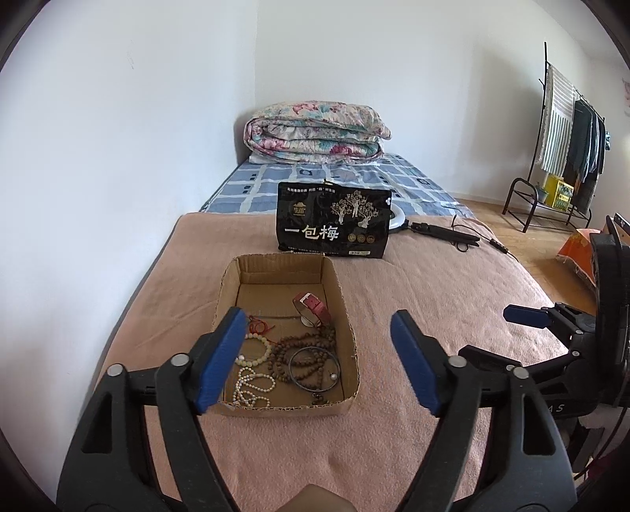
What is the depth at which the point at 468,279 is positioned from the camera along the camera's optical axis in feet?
1.556

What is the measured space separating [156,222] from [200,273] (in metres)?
0.185

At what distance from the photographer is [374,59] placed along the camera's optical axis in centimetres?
125.3

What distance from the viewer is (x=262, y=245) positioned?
54.9 cm

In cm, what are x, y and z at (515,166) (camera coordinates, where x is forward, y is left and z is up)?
(165.9, -194.3, 79.0)

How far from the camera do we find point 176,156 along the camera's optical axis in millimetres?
549

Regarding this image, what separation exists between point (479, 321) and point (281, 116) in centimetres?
111.0

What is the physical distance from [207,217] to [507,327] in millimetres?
766

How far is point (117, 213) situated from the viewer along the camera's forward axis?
1.112 ft

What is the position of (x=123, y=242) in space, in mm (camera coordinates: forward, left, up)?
(364, 373, 11)

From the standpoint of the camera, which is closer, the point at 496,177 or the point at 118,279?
the point at 118,279

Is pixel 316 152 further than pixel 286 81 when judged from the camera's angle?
No

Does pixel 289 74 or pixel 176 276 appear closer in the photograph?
pixel 176 276

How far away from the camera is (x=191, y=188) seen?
671 millimetres

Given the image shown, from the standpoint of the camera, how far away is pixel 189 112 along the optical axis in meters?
0.569

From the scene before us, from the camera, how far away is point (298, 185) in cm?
47.9

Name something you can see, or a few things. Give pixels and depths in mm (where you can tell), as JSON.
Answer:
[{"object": "box", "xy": [284, 272], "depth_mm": 432}, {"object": "rack", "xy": [544, 84]}, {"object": "white wall", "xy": [118, 138]}]

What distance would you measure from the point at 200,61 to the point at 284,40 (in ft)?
3.281
